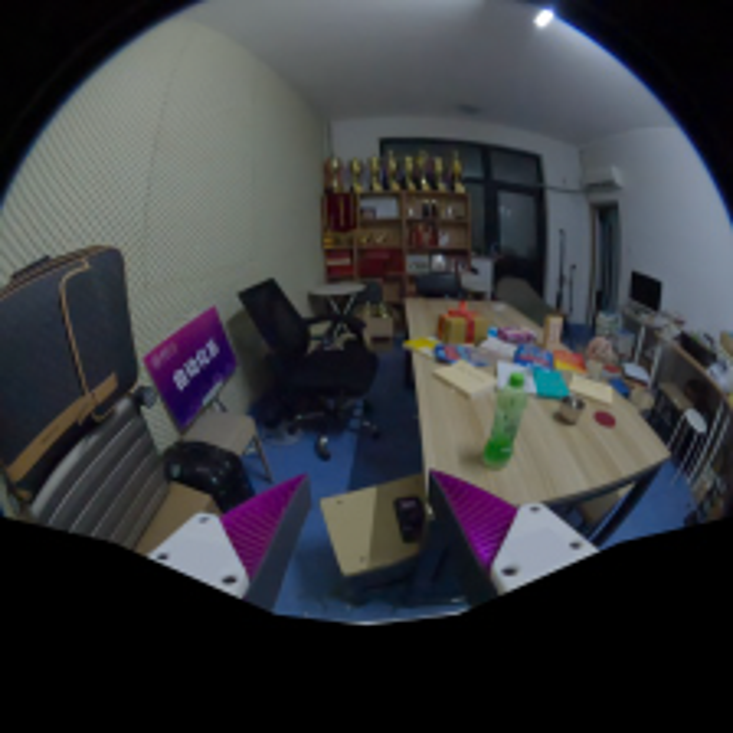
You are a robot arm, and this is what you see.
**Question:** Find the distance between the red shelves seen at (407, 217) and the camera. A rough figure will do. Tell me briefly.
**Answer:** Somewhere near 3.1 m.

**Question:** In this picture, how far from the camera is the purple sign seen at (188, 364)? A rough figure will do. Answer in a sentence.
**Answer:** It's about 1.2 m away.

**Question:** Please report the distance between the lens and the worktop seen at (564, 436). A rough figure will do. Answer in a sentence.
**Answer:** I'd estimate 0.6 m.

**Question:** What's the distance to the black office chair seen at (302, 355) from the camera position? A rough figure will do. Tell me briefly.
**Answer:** 1.8 m.

